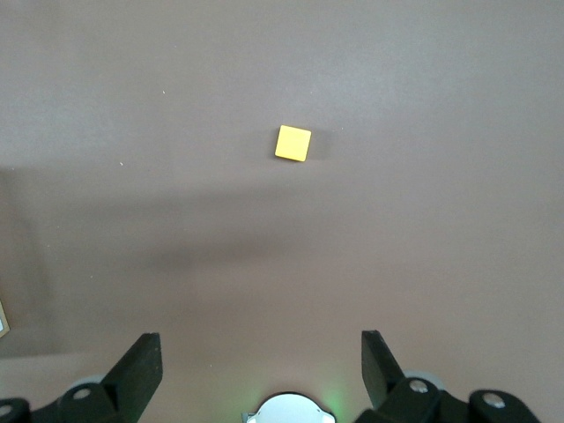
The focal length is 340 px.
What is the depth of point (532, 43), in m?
0.550
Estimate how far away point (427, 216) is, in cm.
62.1
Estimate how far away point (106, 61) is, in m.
0.585
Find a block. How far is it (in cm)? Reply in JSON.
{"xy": [293, 144], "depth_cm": 55.6}
